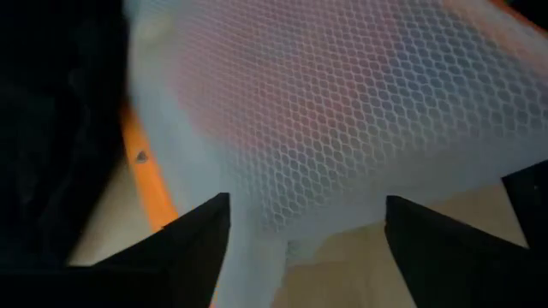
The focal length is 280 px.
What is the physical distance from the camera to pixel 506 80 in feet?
0.339

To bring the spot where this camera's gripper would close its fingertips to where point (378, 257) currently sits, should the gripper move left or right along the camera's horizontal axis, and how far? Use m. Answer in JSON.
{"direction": "right", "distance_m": 0.042}

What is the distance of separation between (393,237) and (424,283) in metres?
0.018

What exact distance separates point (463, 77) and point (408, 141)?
0.105 ft

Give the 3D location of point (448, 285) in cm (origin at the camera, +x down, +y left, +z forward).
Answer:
(3.2, -4.3, 6.8)

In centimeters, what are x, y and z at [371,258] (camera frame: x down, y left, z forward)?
(5.3, -4.9, 14.3)

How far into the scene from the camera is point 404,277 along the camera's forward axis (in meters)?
0.087

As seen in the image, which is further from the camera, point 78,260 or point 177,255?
point 78,260

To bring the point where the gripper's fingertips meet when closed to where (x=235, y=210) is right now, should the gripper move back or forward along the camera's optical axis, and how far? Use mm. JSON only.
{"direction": "forward", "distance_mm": 36}

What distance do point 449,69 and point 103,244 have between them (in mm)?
319

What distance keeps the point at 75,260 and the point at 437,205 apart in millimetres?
348

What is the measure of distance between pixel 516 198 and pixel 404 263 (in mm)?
68

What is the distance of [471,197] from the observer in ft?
0.404

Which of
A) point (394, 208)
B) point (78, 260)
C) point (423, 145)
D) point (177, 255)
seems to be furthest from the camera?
point (78, 260)

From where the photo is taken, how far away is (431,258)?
73 mm

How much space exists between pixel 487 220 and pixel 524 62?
64 millimetres

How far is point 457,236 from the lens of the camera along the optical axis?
0.217ft

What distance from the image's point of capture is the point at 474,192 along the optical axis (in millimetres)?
123

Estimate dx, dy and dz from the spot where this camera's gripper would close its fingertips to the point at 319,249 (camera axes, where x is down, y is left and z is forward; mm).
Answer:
(34, -15, 48)

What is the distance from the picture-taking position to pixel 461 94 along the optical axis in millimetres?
109

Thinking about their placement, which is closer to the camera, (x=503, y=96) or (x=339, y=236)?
(x=503, y=96)

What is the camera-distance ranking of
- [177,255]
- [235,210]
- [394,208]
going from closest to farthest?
1. [177,255]
2. [394,208]
3. [235,210]

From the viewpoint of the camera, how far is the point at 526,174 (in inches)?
4.48

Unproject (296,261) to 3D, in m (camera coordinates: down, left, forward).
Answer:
(0.062, -0.012, 0.165)

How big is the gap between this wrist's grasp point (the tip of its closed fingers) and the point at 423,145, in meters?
0.057

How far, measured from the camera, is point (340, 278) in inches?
5.91
